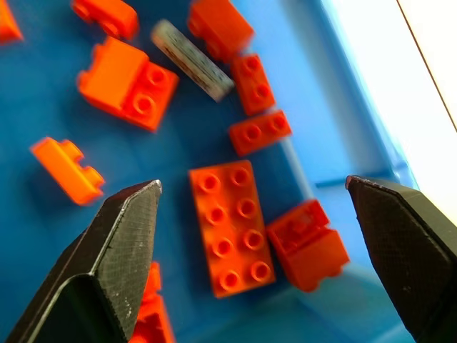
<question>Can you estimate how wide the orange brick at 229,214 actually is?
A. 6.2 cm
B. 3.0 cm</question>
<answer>B.</answer>
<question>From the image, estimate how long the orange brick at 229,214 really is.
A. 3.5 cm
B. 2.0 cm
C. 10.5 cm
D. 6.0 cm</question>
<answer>D.</answer>
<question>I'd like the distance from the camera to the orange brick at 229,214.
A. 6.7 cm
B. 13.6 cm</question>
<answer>B.</answer>
